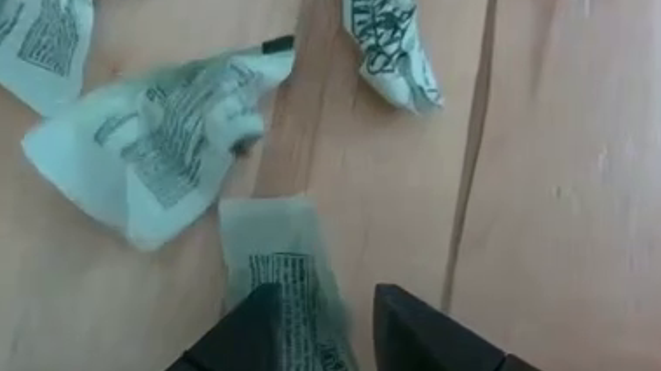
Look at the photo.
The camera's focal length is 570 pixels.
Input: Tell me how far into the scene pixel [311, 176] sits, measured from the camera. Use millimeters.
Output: Approximately 120 mm
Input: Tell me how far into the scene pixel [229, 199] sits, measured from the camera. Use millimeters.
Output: Approximately 115 mm
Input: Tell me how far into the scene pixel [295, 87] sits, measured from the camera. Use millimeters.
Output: Approximately 125 mm
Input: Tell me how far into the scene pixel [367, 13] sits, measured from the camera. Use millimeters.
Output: Approximately 125 mm
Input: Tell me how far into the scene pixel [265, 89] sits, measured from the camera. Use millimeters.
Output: Approximately 117 mm
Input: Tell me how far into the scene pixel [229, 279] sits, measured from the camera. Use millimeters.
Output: Approximately 109 mm
